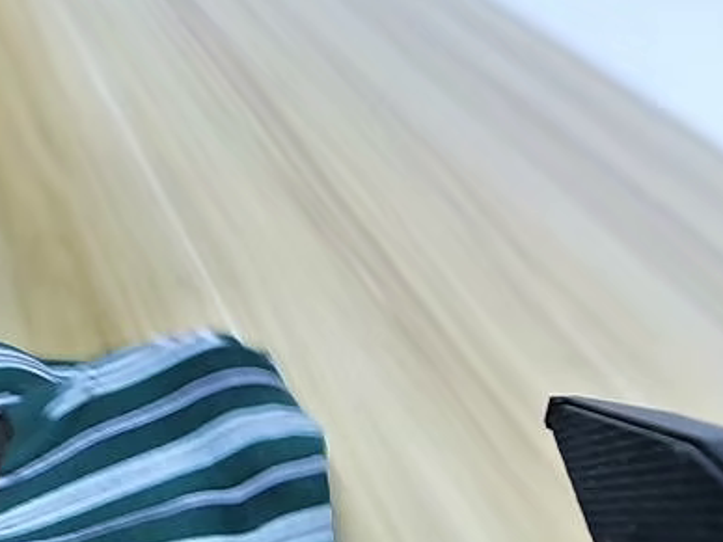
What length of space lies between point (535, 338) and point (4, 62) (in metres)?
0.350

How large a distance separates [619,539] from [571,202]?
0.411 m

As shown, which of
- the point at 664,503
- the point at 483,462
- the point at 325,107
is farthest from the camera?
the point at 325,107

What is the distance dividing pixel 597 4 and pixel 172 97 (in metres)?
0.496

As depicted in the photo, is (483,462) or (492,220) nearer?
(483,462)

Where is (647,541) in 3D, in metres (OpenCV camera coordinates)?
(0.037, 0.035, 0.074)

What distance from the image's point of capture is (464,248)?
0.364 m

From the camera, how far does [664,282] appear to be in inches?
16.28

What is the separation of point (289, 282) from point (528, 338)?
134mm

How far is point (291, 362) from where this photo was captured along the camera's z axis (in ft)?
0.809

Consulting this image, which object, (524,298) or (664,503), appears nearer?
(664,503)

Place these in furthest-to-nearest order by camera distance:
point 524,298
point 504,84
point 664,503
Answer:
1. point 504,84
2. point 524,298
3. point 664,503

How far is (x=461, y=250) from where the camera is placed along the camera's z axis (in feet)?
1.183

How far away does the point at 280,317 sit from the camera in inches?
10.42

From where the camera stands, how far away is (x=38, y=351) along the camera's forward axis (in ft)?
0.668

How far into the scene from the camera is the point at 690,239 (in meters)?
0.475

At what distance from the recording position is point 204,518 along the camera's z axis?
0.174m

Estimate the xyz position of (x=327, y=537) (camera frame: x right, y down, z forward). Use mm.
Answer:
(-11, 91, 183)

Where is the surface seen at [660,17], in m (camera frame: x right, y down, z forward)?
(0.288, -0.243, 0.629)

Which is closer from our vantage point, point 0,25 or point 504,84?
point 0,25

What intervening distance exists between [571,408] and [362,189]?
295mm

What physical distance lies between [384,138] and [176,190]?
0.183 m

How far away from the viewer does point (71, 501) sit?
0.164 metres
